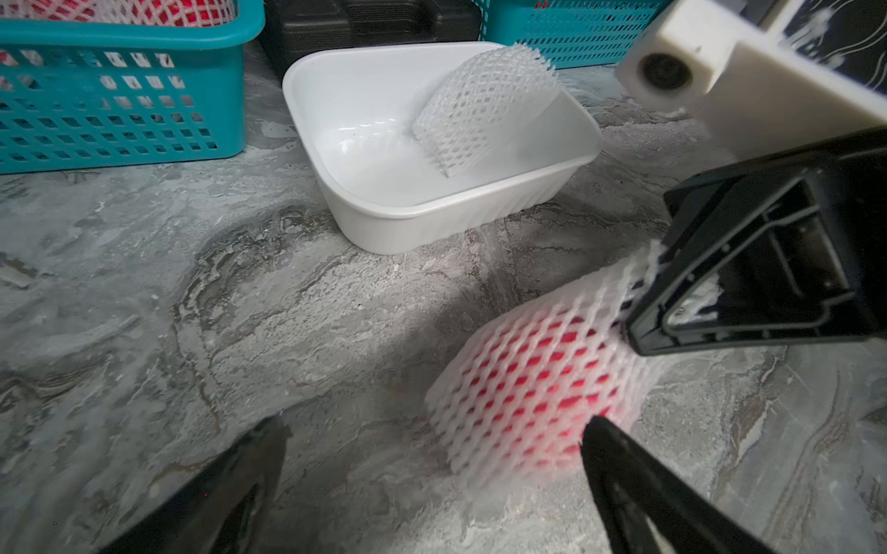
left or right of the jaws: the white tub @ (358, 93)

Left.

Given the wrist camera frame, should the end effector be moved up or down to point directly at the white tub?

Up.

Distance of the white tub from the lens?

0.270 meters.

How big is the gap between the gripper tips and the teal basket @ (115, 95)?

0.254 meters.

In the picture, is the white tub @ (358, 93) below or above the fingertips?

Above.

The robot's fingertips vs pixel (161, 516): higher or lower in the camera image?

Higher.

